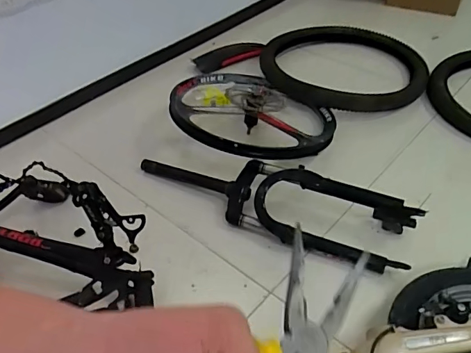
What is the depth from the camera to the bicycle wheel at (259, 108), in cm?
108.9
